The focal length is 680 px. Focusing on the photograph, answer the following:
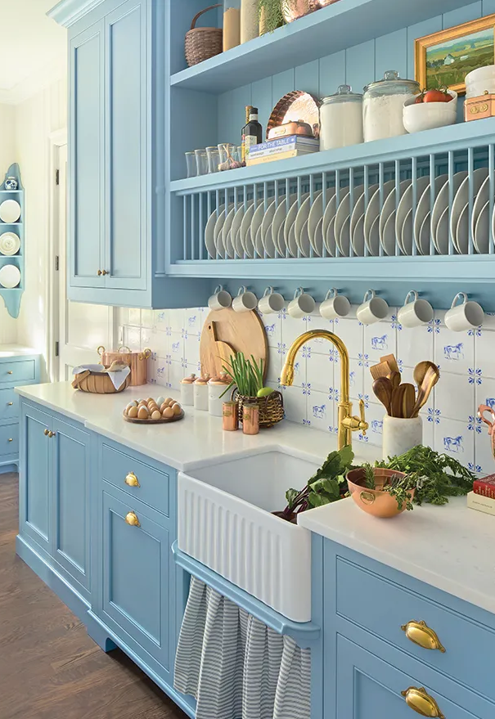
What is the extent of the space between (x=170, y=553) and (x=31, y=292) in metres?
3.29

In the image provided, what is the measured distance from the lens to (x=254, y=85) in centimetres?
258

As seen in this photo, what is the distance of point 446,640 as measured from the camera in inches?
49.2

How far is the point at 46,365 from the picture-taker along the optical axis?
473 centimetres

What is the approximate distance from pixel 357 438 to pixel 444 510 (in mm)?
686

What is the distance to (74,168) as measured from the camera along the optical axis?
319 centimetres

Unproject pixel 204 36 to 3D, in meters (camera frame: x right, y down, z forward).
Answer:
(-0.16, -1.19, 2.52)

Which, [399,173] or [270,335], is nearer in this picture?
[399,173]

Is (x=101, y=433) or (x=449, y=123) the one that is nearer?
(x=449, y=123)

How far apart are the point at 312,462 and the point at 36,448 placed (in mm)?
1567

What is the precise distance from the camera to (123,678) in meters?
2.37

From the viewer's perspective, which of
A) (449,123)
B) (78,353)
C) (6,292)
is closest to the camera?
(449,123)

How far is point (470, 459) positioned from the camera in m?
1.91

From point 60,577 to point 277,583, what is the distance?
1.65 m

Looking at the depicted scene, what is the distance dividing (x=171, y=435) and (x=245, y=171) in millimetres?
915

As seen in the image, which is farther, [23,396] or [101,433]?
[23,396]

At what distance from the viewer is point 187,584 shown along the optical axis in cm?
207

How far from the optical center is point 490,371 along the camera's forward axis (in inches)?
72.6

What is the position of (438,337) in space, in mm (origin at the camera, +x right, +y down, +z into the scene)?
(552, -64, 1977)

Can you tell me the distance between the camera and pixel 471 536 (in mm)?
1425

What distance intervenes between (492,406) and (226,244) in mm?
1060

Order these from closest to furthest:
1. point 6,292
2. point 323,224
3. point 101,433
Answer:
point 323,224 → point 101,433 → point 6,292

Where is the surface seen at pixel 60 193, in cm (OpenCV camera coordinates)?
(-124, -110, 451)
